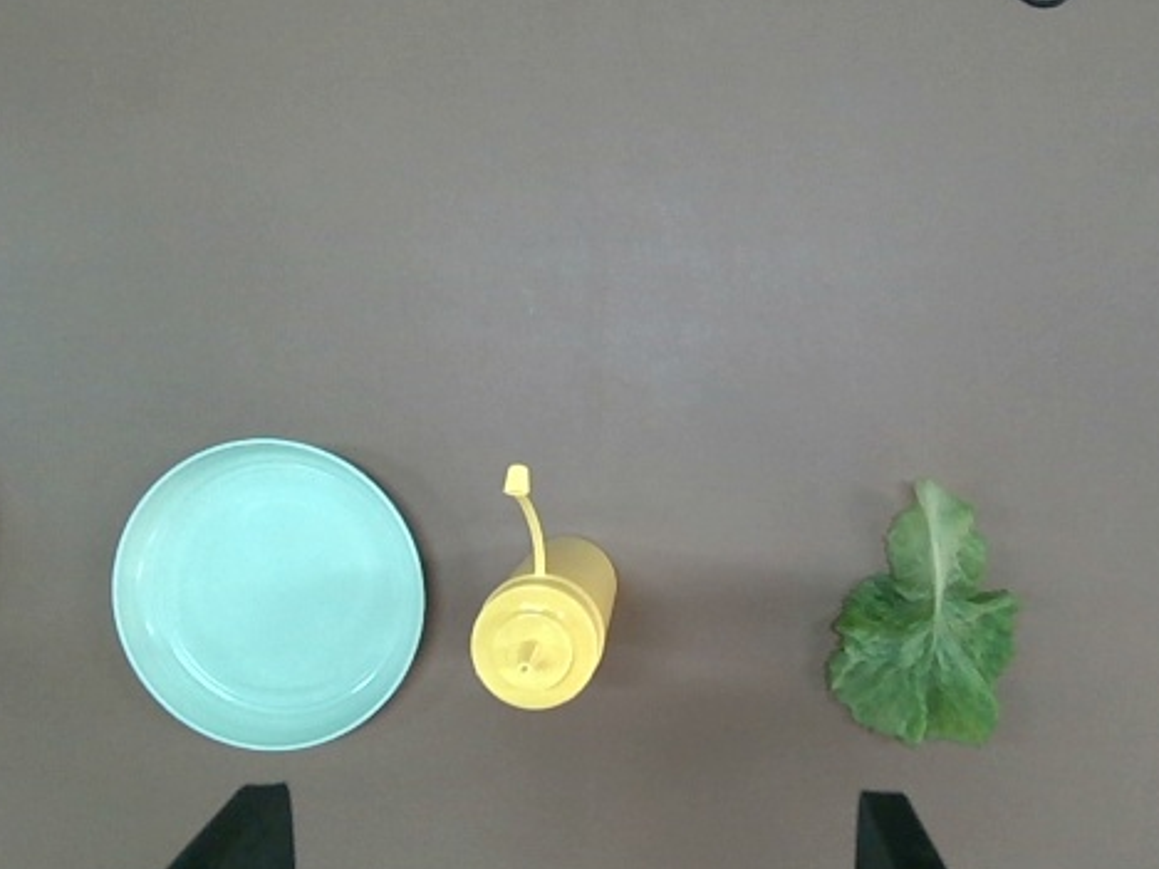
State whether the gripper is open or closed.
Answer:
Open
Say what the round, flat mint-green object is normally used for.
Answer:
Serving or holding food
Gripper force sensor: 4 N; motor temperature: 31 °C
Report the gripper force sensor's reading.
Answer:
The gripper force sensor reads 4 N.
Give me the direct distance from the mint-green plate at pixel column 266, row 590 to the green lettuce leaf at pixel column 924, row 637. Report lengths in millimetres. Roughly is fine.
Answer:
My estimate is 422 millimeters.
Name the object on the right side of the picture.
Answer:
A green lettuce leaf
